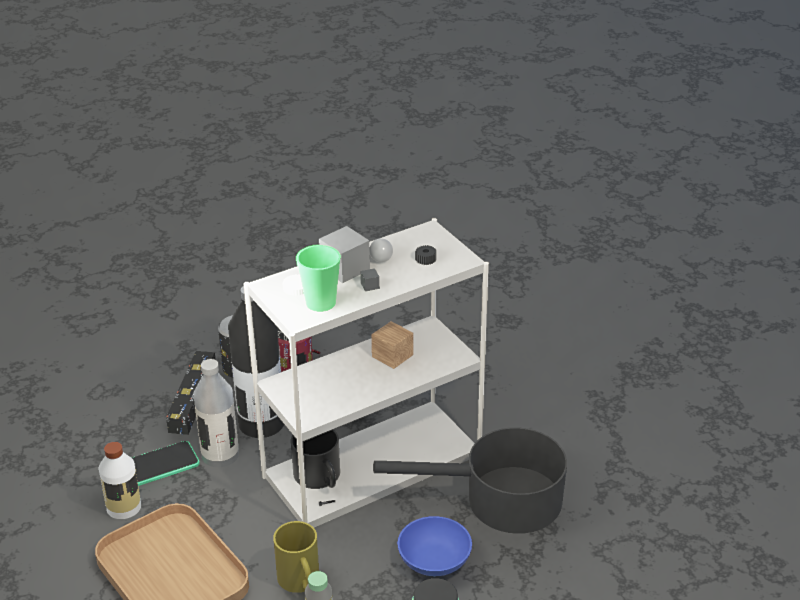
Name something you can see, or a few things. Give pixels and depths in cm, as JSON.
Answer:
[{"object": "bowl", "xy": [434, 545], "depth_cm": 224.8}, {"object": "box", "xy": [184, 396], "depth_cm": 251.6}]

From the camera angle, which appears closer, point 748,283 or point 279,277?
point 279,277

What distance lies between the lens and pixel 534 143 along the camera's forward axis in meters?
3.38

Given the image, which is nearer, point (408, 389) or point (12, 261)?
point (408, 389)

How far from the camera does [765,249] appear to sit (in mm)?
2975

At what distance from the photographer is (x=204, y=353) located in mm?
2623

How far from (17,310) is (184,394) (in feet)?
1.71

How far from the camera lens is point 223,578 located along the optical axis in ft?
7.20

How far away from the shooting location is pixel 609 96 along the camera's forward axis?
141.07 inches

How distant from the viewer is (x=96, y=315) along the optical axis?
2796 mm

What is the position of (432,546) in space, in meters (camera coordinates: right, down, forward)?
(0.055, 0.419, 2.246)

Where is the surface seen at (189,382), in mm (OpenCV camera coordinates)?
(-406, 159, 2550)

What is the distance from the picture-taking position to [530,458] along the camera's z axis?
2383 mm

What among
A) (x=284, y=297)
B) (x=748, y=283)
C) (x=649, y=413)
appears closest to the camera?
(x=284, y=297)

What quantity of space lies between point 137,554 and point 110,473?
5.69 inches

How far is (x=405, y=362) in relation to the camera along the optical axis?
90.61 inches

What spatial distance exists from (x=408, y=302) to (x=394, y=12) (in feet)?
4.95

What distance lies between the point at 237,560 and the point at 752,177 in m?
1.70
